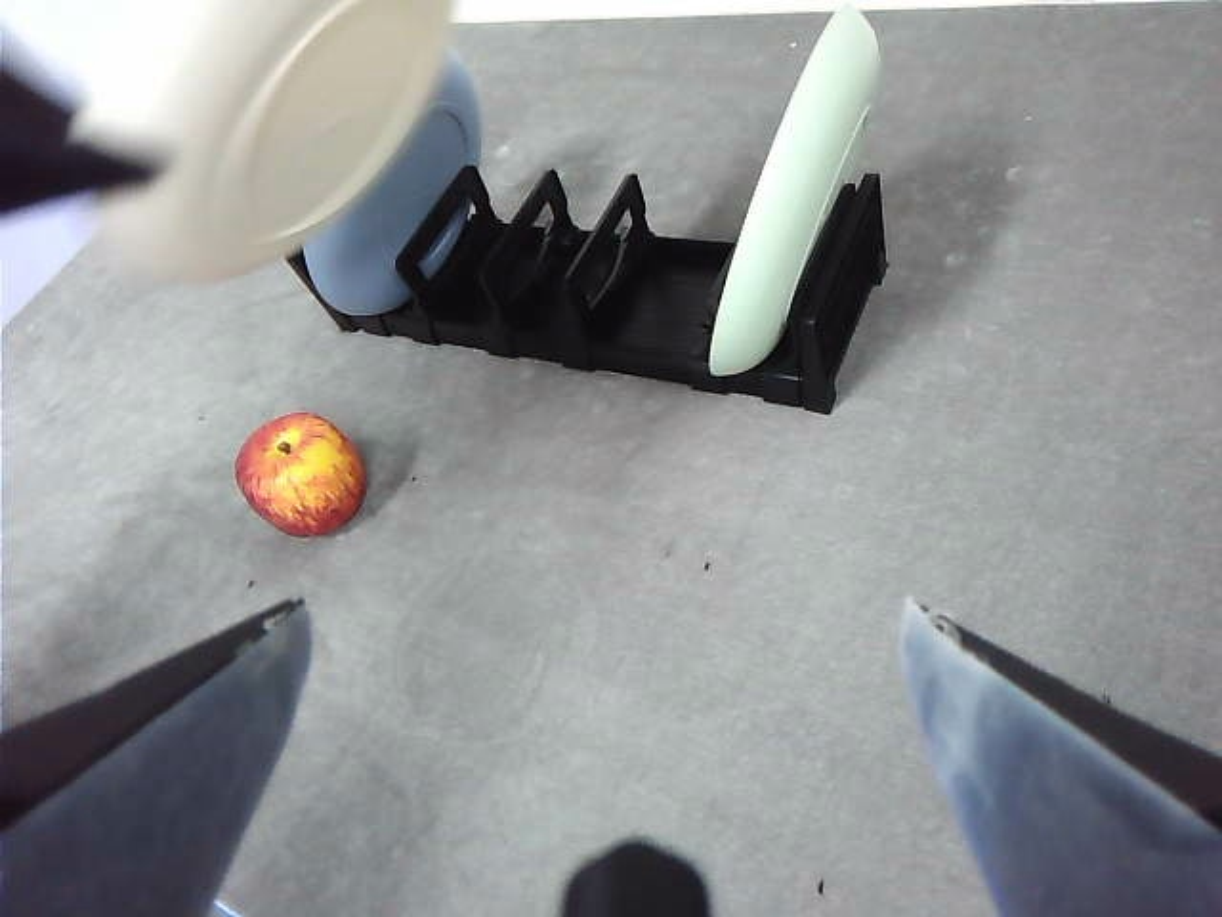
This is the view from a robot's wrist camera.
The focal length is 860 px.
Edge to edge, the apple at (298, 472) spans 6.7 cm.
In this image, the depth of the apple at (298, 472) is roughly 51.5 cm.
